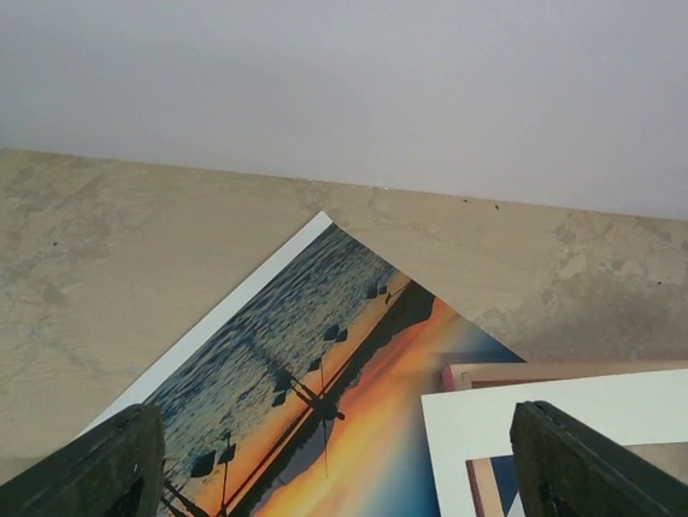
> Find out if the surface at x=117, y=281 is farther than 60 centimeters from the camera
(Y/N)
N
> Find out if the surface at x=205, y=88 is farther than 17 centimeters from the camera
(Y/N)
Y
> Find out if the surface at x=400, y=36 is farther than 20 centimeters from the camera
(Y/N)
Y
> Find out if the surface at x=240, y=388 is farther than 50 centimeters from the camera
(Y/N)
N
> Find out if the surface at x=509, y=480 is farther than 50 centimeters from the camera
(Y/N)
N
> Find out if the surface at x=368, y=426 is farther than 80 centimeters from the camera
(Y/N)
N
